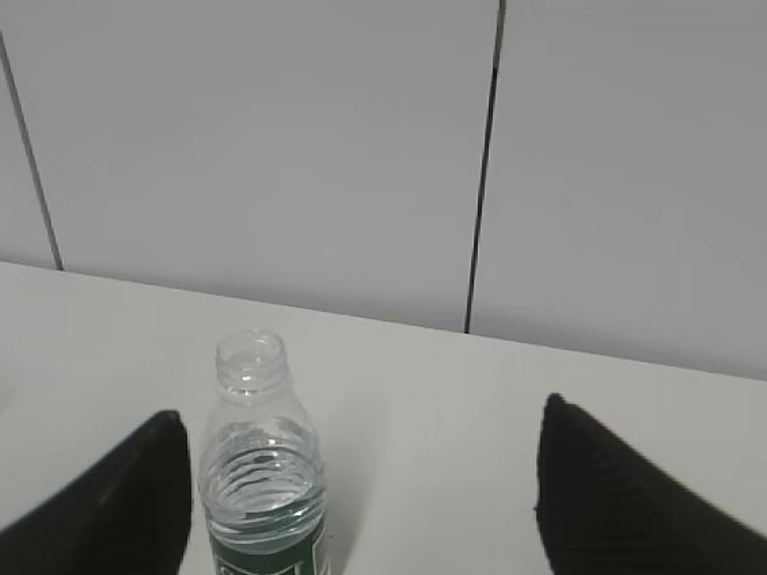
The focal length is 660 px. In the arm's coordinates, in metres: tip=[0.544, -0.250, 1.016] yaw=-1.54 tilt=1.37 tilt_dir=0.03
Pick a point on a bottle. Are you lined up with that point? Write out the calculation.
Bottle: at (261, 464)
Where the gripper would land if it went straight down: below the image
Error right in the image ≈ -0.042 m
Error up in the image ≈ 0.115 m
Image right, in the arm's axes = (cos(yaw), sin(yaw)) = (cos(-1.54), sin(-1.54)) = (0.031, -1.000)
Image up, in the arm's axes = (-sin(yaw), cos(yaw)) = (1.000, 0.031)
Move = error right * image right + error up * image up = -0.042 * (0.031, -1.000) + 0.115 * (1.000, 0.031) = (0.114, 0.046) m
Goal = tip + move = (0.544, -0.250) + (0.114, 0.046) = (0.658, -0.204) m
Length of the move = sqrt(0.114^2 + 0.046^2) = 0.123 m
Lined up (within 0.02 m)? 0.123 >= 0.02, so no
